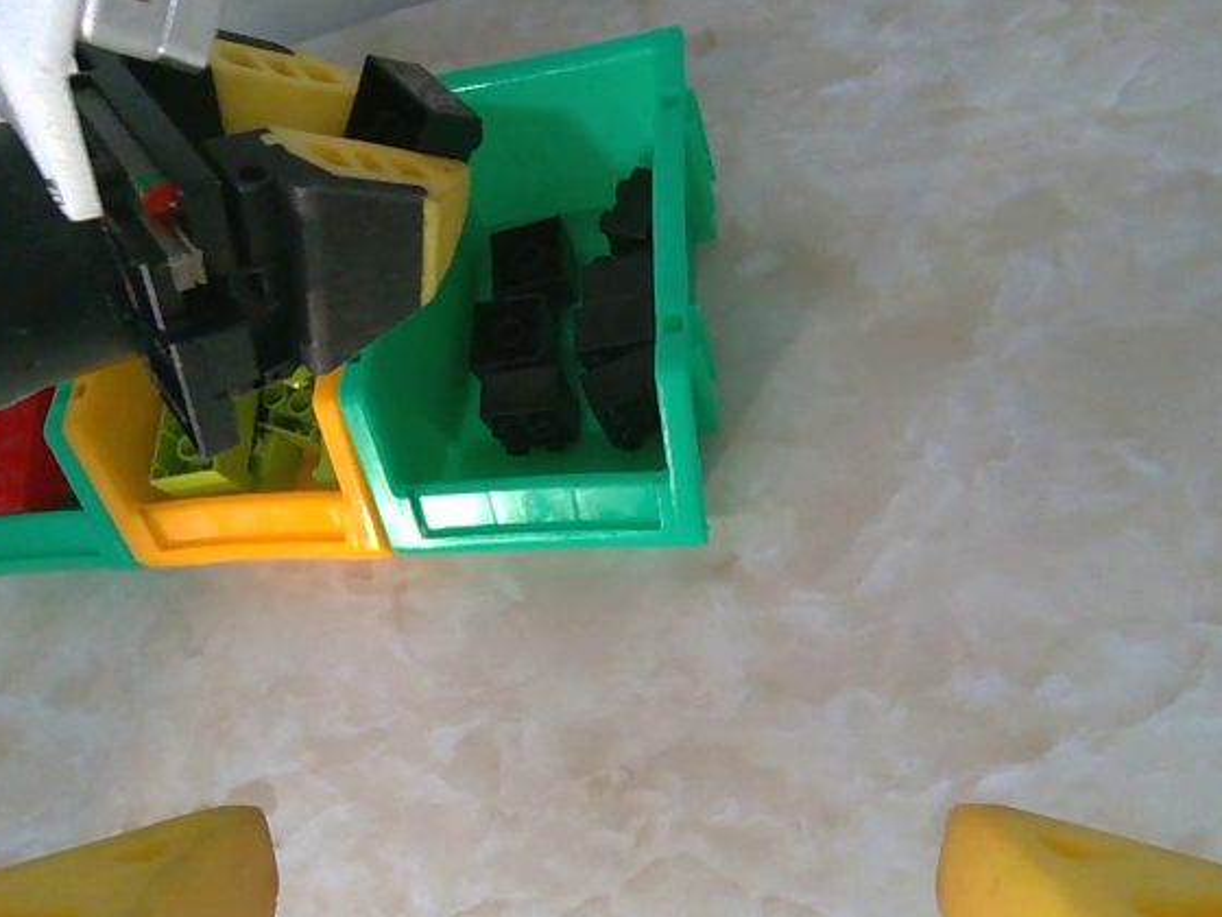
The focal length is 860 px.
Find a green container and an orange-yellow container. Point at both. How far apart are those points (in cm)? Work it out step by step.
Green container: pixel (581, 116), depth ≈ 33.7 cm
Orange-yellow container: pixel (308, 520), depth ≈ 32.9 cm
Offset in the image plane ≈ 19.0 cm
Depth offset = 33.7 - 32.9 = 0.8 cm
Straight-line distance = √(offset in the image plane² + depth offset²) = √(19.0² + 0.8²) = 19.0 cm
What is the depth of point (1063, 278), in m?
0.319
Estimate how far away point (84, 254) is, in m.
0.186
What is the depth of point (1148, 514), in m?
0.285
